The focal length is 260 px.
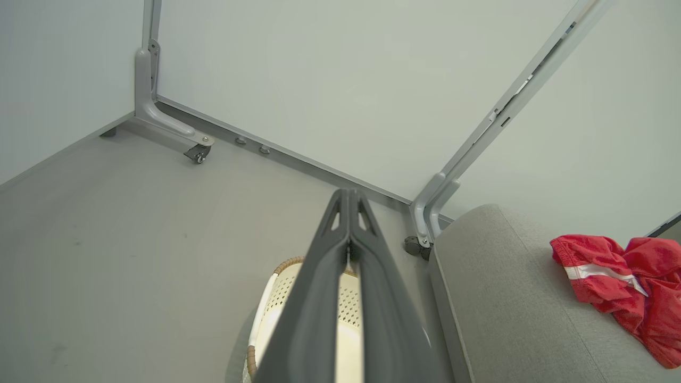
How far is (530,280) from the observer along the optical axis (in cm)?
53.7

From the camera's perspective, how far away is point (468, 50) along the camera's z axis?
0.742 metres

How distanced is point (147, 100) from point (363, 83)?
63.8 centimetres

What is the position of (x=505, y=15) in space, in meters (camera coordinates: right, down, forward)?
(0.451, -0.517, 0.684)

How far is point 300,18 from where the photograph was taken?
2.339ft

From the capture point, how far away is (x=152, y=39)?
0.739 metres

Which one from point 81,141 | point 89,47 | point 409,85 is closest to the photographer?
point 89,47

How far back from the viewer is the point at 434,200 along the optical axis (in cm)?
104.9

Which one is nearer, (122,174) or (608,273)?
(608,273)

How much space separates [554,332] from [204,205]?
2.792 ft

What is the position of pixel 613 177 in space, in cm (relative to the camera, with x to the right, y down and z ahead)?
(104.8, -9.8, 95.1)

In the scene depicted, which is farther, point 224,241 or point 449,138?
point 449,138

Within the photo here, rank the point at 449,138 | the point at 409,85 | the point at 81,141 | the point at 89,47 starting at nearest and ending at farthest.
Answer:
1. the point at 89,47
2. the point at 81,141
3. the point at 409,85
4. the point at 449,138

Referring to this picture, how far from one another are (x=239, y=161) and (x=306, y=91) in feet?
1.130

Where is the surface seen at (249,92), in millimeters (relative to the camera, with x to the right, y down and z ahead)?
(-299, -363, 844)

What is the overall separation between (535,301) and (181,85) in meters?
1.131

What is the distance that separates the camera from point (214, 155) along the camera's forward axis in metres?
0.896

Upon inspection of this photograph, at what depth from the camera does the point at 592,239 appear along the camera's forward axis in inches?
18.26

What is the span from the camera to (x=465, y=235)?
74.9 cm

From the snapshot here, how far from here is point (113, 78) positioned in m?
0.605

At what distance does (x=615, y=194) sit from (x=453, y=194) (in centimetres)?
67.0

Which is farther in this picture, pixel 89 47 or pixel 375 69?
pixel 375 69

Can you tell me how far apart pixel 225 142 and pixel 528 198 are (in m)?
1.212
